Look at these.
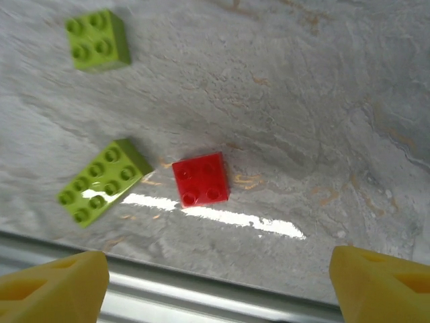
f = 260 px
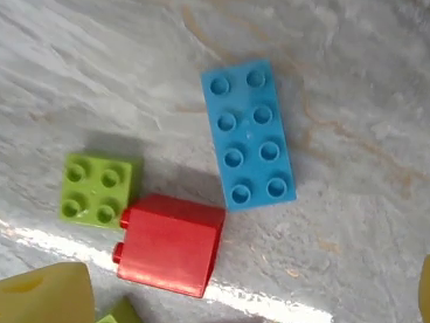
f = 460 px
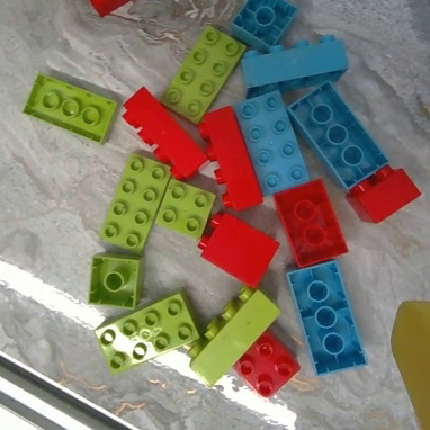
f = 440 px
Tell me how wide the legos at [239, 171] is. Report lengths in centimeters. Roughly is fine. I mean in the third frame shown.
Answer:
Looks like 2 centimetres.
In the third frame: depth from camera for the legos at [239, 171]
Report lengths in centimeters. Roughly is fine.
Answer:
27 centimetres, roughly.
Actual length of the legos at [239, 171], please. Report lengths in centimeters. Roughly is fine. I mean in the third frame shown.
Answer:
6 centimetres or so.
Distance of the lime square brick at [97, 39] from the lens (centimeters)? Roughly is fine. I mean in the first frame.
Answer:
Approximately 16 centimetres.
